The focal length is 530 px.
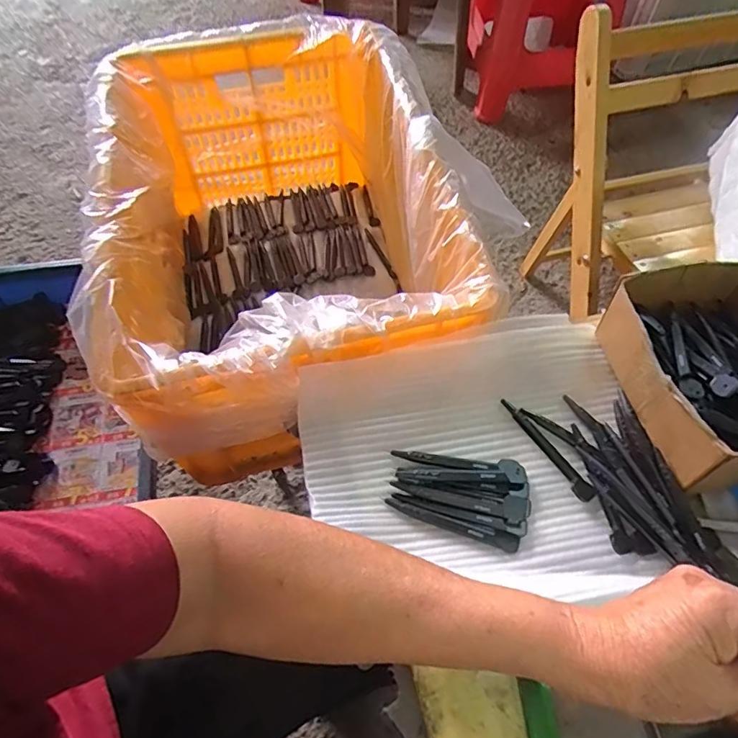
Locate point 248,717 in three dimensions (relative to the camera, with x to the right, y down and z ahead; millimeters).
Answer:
(-92, 268, 405)

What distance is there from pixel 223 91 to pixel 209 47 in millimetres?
52

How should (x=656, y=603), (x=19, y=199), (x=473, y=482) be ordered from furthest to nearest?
(x=19, y=199) → (x=473, y=482) → (x=656, y=603)

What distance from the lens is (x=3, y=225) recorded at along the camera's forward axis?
130.3 cm

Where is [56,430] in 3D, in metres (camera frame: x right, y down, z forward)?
(-0.399, 0.079, 0.671)

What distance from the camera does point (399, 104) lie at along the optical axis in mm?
601

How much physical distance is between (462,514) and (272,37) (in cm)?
61.9

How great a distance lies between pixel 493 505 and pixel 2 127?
181.7 centimetres

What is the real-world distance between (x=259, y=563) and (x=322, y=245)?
60.4 cm

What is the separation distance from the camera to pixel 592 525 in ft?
1.250

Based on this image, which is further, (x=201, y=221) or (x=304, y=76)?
(x=201, y=221)

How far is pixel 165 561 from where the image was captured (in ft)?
0.790

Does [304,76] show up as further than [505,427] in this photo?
Yes

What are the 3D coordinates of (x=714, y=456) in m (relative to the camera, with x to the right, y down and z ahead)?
(0.224, 0.056, 0.341)

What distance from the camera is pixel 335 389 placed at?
428 millimetres

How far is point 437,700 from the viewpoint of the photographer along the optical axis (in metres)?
0.324

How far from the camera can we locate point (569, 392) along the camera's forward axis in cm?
44.1

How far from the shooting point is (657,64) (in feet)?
4.846

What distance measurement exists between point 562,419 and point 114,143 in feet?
1.757

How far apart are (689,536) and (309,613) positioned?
0.269 m

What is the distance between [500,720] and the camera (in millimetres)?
325

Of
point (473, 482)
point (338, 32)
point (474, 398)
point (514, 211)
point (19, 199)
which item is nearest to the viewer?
point (473, 482)
